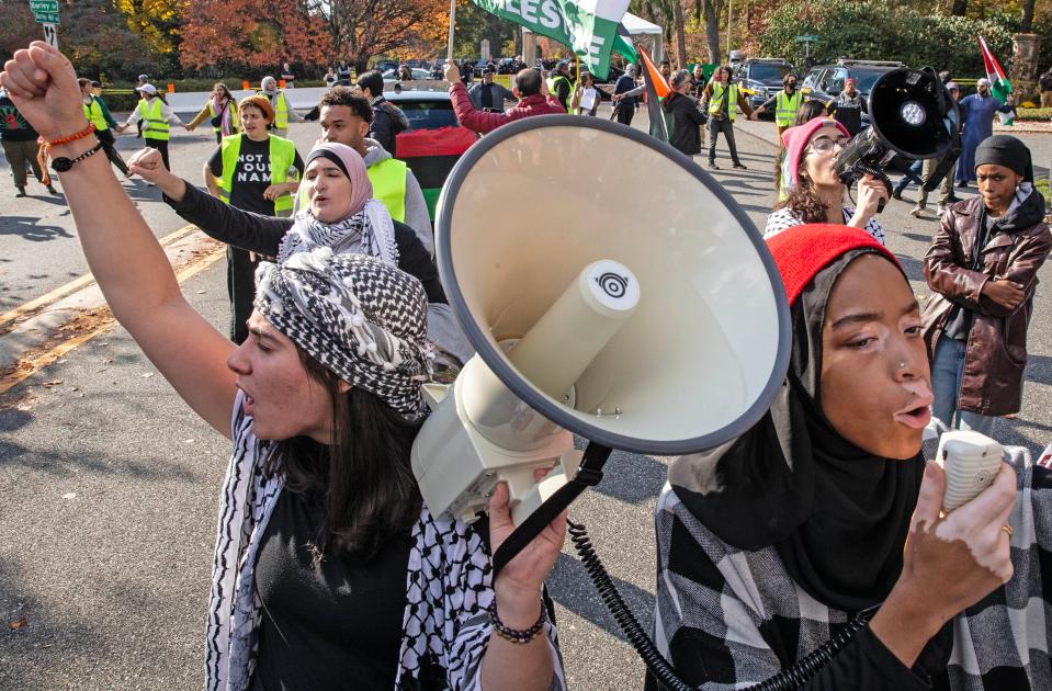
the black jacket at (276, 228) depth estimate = 2.45 m
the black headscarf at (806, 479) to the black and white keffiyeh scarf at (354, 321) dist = 0.56 m
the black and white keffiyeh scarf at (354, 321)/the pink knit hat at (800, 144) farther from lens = the pink knit hat
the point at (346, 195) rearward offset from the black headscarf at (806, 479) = 1.16 m
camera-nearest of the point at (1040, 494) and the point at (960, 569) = the point at (960, 569)
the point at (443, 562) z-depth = 1.37 m
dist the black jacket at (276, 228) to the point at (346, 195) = 0.17 m
